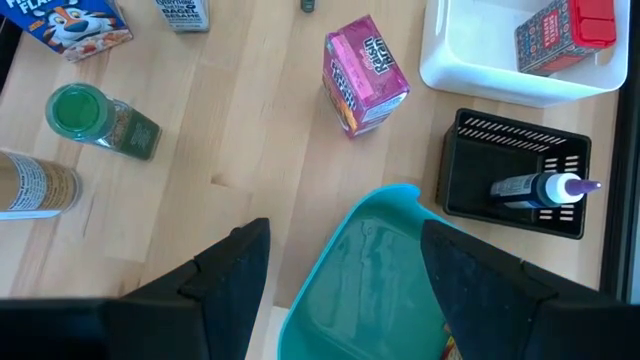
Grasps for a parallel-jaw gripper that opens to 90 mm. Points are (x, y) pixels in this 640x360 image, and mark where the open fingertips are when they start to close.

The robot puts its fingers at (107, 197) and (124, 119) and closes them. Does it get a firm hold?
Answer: No

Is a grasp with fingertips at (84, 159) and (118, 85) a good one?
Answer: Yes

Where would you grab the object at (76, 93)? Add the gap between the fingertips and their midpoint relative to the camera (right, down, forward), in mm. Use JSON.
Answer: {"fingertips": [[77, 155], [119, 86]], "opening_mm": 68, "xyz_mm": [-185, -50, 273]}

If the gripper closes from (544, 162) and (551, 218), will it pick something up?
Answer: No

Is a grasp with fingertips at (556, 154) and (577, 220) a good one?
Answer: Yes

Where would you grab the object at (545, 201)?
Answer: [[560, 164], [570, 212]]

